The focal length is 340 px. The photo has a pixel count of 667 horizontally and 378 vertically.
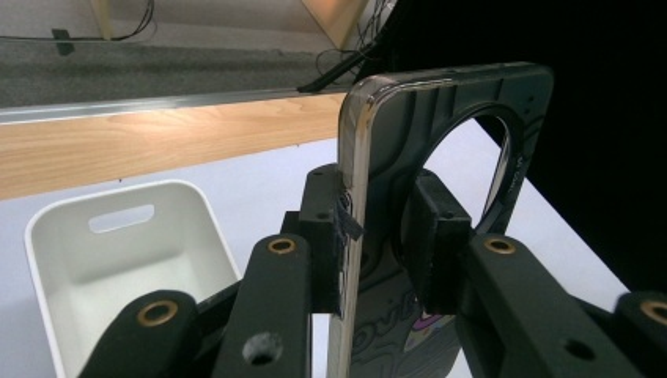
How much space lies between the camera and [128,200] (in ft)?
0.740

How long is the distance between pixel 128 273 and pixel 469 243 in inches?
11.40

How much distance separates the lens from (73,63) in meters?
1.232

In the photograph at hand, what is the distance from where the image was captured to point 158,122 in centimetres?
40.3

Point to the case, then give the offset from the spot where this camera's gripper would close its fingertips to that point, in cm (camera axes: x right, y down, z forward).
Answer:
(409, 158), offset (0.8, -0.9, -3.0)

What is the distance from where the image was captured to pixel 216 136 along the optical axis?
426 mm

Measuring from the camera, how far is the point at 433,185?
0.284 feet

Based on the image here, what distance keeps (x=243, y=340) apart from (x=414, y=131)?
56mm

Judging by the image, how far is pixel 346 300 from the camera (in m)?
0.090

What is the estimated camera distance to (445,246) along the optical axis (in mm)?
77

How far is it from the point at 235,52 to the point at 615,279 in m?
1.626

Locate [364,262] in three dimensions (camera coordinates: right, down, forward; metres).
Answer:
(0.008, 0.019, 0.088)

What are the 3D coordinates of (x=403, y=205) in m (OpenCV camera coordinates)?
(0.018, 0.004, 0.087)

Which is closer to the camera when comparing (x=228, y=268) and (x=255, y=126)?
(x=228, y=268)

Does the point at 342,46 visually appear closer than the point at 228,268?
No

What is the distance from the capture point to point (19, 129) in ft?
1.077

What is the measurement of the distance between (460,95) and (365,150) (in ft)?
0.089

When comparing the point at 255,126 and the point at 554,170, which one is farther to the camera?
the point at 554,170
